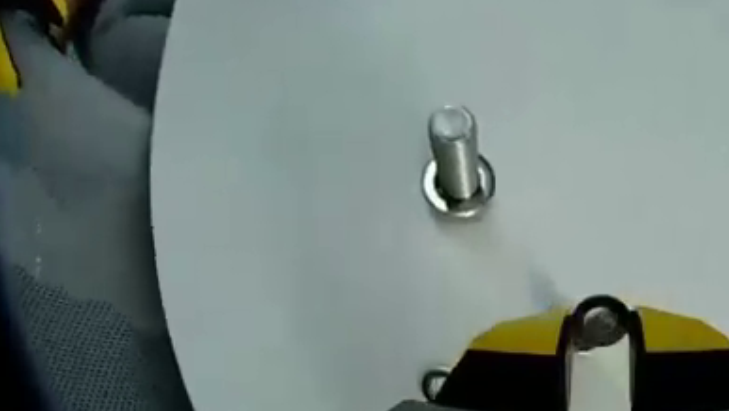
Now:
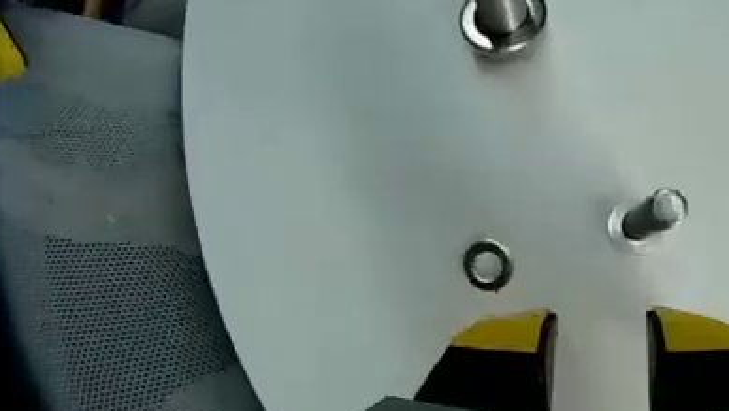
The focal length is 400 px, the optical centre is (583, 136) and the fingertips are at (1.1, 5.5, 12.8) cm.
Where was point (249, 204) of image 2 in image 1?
[218, 304]
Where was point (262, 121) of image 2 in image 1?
[231, 229]
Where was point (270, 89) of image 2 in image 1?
[239, 199]
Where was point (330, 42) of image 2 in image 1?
[299, 169]
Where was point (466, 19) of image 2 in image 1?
[426, 179]
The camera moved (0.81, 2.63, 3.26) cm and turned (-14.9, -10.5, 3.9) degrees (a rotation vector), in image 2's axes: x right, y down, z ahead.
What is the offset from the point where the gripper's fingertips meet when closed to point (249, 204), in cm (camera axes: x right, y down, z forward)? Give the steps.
In image 1: (218, 304)
Lens distortion: too large to triangulate
Depth: about 14.5 cm
Right of the camera: about -16.7 cm
Down from the camera: about 3.4 cm
Offset = (right, down, depth) - fingertips = (-16.7, 3.4, 14.5) - (1.1, 5.5, 12.8) = (-17.8, -2.1, 1.7) cm
Between the fingers? no
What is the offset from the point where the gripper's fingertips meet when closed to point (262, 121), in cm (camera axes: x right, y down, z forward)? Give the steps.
In image 1: (231, 229)
Lens distortion: too large to triangulate
Depth: about 15.8 cm
Right of the camera: about -16.7 cm
Down from the camera: about -0.8 cm
Offset = (right, down, depth) - fingertips = (-16.7, -0.8, 15.8) - (1.1, 5.5, 12.8) = (-17.8, -6.3, 3.0) cm
Between the fingers? no
